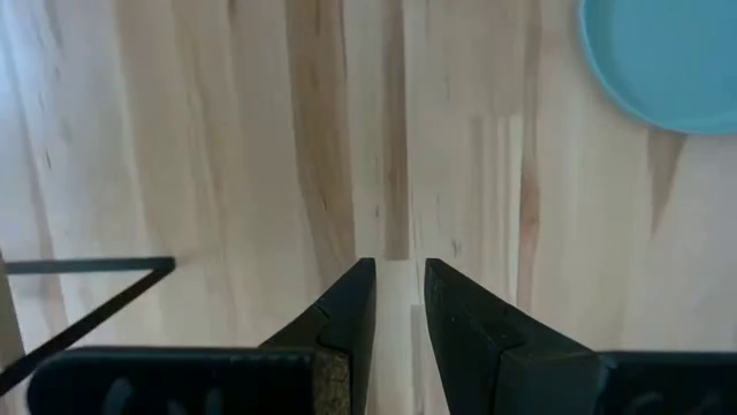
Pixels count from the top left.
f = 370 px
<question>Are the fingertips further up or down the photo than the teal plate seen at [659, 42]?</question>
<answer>down</answer>
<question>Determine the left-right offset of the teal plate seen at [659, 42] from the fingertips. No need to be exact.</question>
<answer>right by 198 mm</answer>
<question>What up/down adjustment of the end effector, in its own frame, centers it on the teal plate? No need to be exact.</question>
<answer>up by 79 mm</answer>
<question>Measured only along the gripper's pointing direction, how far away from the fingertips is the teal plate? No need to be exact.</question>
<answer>197 mm</answer>
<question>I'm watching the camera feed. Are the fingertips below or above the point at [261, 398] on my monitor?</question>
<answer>above</answer>
